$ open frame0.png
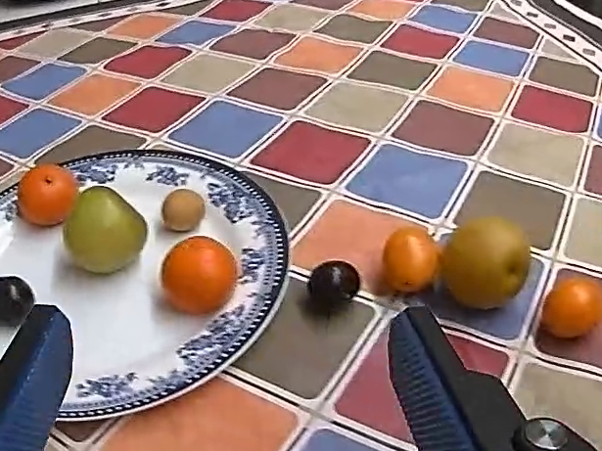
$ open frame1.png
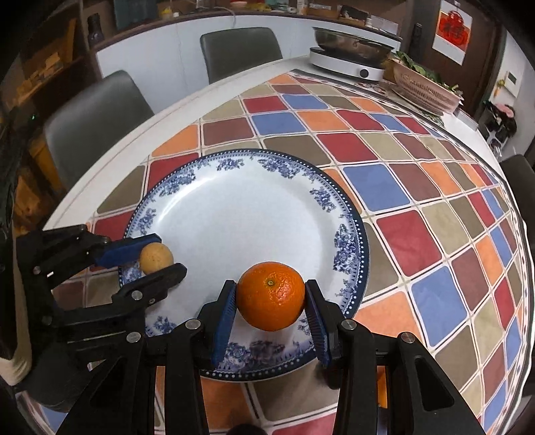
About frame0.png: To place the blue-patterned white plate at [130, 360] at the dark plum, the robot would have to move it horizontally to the right in the image.
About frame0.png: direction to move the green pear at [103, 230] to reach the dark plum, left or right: right
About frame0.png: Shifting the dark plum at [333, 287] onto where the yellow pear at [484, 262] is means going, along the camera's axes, 7.3 centimeters right, 1.4 centimeters up and 2.3 centimeters back.
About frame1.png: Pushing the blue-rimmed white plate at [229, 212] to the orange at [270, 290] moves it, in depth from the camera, closer
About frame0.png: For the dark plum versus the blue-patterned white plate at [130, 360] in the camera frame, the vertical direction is up.
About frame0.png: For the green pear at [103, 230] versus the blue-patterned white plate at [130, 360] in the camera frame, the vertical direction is up.
